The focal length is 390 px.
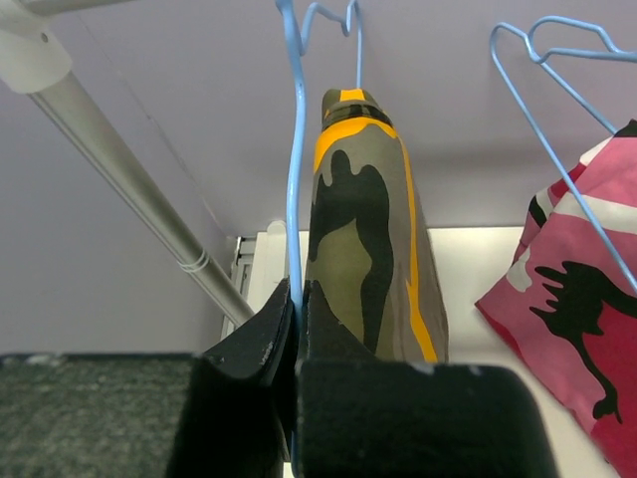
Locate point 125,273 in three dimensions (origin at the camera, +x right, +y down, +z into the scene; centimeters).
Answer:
(-18.0, 3.0, 36.4)

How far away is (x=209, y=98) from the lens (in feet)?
1.306

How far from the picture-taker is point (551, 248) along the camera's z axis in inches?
13.17

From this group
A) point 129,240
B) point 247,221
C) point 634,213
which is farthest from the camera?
point 247,221

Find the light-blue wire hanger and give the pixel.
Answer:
[296,150]

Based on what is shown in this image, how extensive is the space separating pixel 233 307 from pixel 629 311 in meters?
0.324

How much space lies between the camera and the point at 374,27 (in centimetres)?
32.2

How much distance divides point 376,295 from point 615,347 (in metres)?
0.262

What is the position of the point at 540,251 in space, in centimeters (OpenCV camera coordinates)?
(19.9, 0.9, 34.3)

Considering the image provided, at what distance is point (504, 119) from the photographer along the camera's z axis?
392mm

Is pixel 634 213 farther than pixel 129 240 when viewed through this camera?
No

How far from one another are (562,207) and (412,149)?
0.174 metres

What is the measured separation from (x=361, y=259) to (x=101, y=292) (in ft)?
0.791

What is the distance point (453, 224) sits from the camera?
554mm

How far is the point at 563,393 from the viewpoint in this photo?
1.318 ft

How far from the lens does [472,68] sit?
34.6 centimetres

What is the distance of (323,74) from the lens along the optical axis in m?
0.365

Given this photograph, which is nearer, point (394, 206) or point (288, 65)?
point (394, 206)
